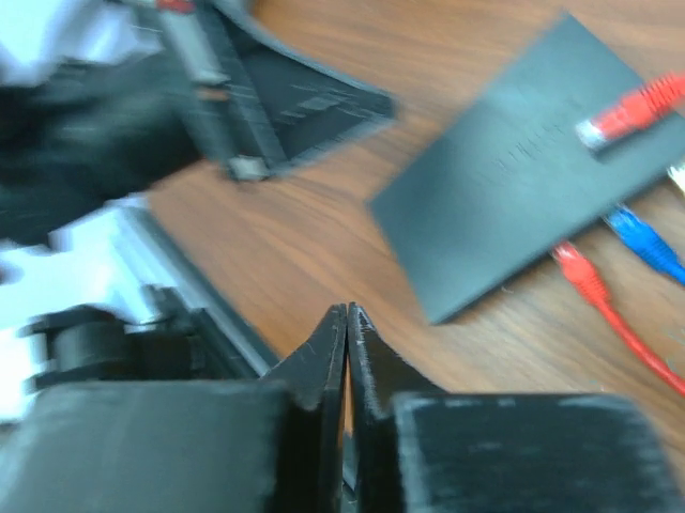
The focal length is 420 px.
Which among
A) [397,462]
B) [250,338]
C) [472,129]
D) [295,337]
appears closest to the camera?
[397,462]

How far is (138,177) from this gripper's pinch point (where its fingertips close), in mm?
123

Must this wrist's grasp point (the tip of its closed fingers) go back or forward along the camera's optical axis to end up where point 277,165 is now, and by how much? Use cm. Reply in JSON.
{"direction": "forward", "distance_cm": 5.5}

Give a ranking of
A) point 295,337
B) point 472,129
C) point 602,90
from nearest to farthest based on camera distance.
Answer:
1. point 602,90
2. point 472,129
3. point 295,337

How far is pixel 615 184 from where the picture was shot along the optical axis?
0.19 m

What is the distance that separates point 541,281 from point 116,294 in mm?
589

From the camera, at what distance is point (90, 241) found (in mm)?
613

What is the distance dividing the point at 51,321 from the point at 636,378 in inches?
16.23

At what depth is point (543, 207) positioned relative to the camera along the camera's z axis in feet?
0.70

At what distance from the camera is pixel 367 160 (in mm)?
324

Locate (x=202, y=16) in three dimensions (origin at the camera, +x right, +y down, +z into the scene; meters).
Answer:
(-0.064, -0.106, 0.179)

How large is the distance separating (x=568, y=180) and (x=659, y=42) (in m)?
0.08

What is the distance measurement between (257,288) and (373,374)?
33.0cm

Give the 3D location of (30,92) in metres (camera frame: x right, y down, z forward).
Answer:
(-0.137, -0.073, 0.178)

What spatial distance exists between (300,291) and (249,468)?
1.095 feet

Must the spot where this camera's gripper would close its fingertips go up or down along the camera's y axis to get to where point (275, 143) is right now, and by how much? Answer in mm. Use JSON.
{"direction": "up", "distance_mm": 77}

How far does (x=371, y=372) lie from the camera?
0.280 feet

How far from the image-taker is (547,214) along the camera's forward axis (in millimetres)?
213

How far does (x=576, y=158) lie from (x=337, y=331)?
6.42 inches

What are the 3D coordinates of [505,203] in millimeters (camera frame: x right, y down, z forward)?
(84, -32, 227)

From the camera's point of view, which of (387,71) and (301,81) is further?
(387,71)

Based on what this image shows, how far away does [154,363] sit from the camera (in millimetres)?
389

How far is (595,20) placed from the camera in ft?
0.74

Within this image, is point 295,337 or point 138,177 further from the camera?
point 295,337

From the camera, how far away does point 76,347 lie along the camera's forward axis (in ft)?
1.11

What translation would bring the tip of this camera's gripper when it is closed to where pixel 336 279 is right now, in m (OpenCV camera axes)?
(-0.010, -0.005, 0.187)

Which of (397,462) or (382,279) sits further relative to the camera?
(382,279)
